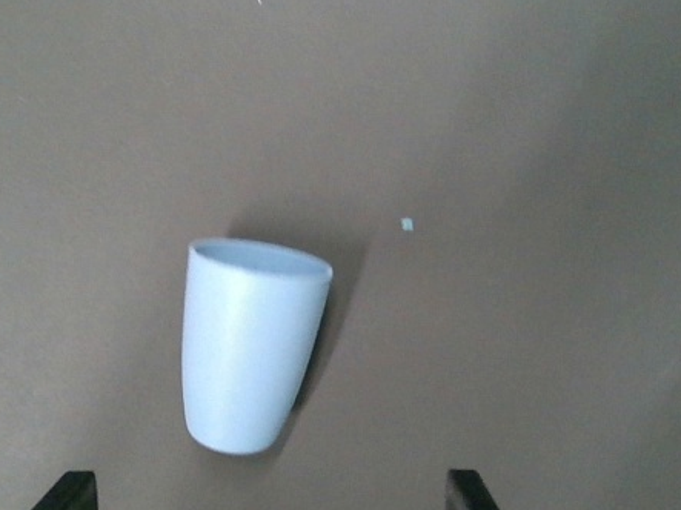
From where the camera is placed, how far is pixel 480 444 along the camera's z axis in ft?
1.259

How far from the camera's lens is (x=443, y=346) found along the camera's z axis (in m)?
0.375

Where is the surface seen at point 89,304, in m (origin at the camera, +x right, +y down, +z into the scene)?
(-0.152, 0.030, 0.349)

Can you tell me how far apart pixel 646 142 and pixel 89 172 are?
0.335 metres

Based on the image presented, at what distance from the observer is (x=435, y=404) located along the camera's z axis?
37.8 cm

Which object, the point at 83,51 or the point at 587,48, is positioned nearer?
the point at 83,51

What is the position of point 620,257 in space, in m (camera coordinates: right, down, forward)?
(0.174, 0.002, 0.382)

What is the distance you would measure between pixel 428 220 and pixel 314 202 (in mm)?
70

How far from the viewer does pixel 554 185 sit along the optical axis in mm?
373

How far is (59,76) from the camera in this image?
0.335 meters

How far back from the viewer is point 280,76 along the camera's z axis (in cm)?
34.9

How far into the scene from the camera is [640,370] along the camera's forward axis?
391mm

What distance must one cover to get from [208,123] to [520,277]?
0.211m

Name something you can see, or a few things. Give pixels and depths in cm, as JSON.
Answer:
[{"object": "cup", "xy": [249, 351], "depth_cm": 29.3}]

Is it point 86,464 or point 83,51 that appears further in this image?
point 86,464

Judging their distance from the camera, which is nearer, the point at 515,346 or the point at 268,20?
the point at 268,20

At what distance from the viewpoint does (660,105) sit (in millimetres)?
376

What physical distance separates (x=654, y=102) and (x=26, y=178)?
0.378 m
